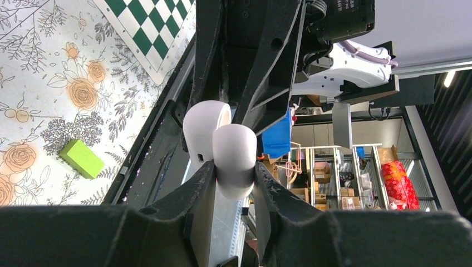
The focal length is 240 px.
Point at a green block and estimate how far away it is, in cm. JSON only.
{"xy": [77, 155], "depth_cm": 28.6}
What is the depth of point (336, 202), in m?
3.69
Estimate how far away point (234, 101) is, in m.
0.20
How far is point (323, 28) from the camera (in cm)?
23.1
